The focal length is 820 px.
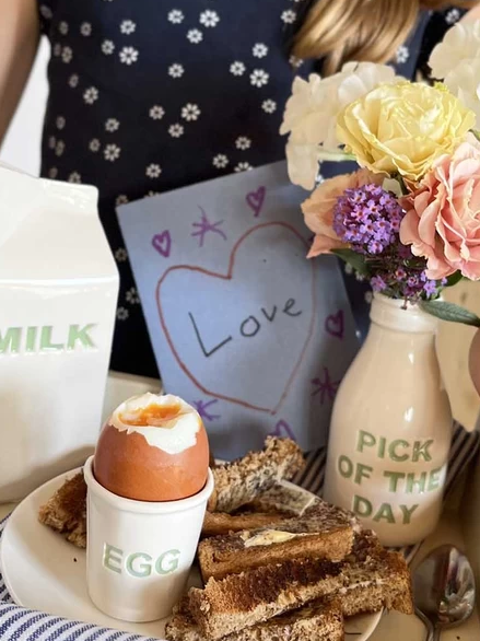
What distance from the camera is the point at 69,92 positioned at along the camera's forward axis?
81cm

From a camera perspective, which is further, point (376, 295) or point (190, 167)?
point (190, 167)

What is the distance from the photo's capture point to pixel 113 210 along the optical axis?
799 mm

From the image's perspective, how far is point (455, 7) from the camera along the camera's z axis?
2.59ft

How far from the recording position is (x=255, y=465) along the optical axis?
1.74 feet

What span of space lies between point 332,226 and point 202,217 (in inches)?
5.9

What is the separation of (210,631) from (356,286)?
1.48 ft

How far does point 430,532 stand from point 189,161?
411 millimetres

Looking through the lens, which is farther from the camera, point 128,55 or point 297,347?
point 128,55

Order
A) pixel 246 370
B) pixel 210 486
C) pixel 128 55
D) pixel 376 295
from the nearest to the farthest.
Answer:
pixel 210 486, pixel 376 295, pixel 246 370, pixel 128 55

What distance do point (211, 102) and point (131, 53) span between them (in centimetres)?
9

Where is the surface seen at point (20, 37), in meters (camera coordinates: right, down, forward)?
(-0.22, -0.29, 0.83)

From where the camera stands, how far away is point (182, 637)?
410 mm

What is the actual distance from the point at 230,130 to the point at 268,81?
0.19 ft

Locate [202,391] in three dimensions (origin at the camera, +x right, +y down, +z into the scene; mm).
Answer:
(-28, 52, 615)

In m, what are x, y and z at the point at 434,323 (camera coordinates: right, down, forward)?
(0.12, 0.00, 0.52)

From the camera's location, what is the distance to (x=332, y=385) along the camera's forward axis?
640 mm

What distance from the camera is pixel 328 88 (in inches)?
21.0

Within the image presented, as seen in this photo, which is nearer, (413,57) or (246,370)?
(246,370)

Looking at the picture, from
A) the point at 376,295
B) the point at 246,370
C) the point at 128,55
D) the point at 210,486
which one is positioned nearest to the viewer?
the point at 210,486

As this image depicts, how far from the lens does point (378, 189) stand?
1.53 feet

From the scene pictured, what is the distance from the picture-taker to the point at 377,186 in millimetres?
478

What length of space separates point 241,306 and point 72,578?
242 mm
